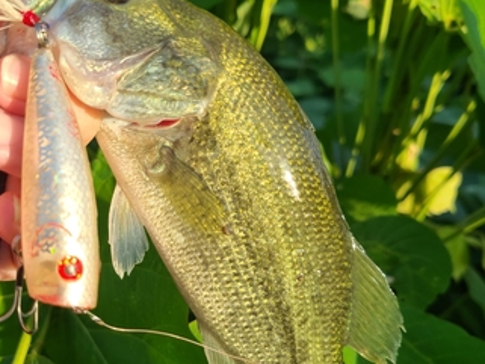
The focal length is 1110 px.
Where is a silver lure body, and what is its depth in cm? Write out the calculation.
Location: (58, 194)
Opposite edges: (43, 40), (67, 305)
Apparent size = √((67 − 43)² + (305 − 40)²) = 266 px
Real size ≈ 6.4 cm
Depth = focal length × real size / apparent size = 1110 × 6.4 / 266 = 26.7 cm
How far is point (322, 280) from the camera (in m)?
0.314
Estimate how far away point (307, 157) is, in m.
0.308
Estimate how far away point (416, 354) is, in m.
0.365
